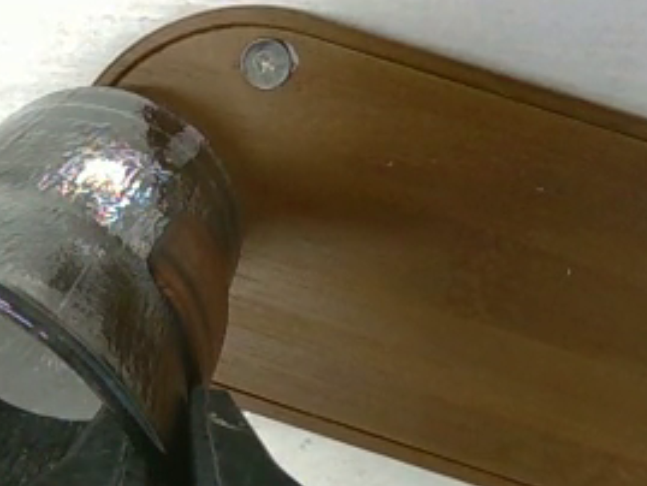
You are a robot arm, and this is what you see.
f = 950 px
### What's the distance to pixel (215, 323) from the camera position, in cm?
~16.9 centimetres

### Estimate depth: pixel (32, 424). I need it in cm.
~17.7 centimetres

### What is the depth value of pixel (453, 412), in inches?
~9.8 inches

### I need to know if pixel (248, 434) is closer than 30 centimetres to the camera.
Yes

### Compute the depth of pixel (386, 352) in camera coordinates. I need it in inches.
~9.7 inches

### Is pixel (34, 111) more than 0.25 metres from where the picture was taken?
No

